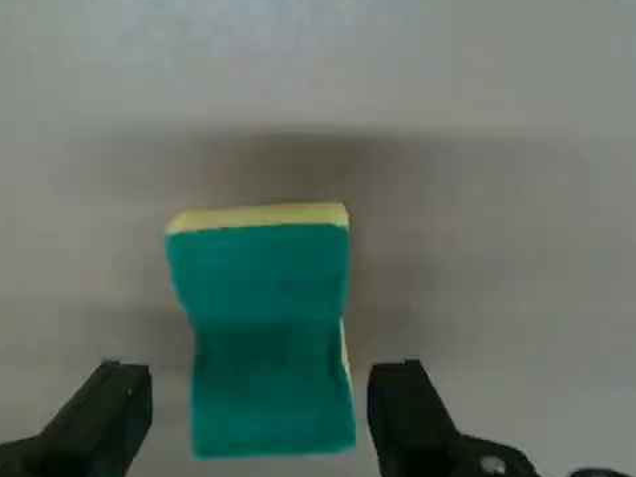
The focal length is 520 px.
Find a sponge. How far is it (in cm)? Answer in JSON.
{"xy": [258, 273], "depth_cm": 19.2}
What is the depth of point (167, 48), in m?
0.20
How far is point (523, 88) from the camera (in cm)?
20.2
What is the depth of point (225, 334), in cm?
19.9
